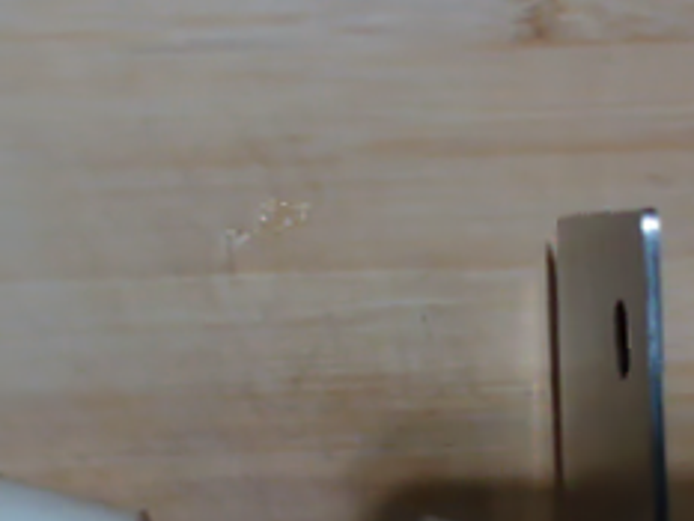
Along the camera's viewing axis, point [489, 287] is 247 mm out.
The range from the camera to point [302, 397] is 246 mm.
Along the camera's viewing axis, point [481, 260] is 247 mm out.
